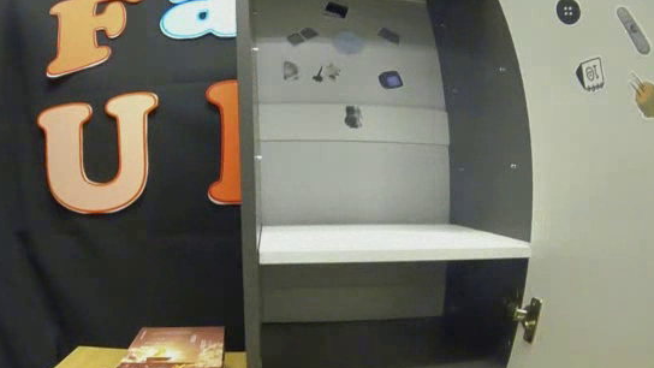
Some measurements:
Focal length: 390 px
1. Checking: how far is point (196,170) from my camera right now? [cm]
Its depth is about 77.8 centimeters.
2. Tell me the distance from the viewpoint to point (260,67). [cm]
It's about 67.8 centimeters away.
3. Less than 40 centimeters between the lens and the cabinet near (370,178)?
no
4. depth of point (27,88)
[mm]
Around 720 millimeters.
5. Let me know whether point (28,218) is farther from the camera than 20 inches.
yes
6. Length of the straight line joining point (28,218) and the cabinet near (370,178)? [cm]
Close to 79.6 centimeters.
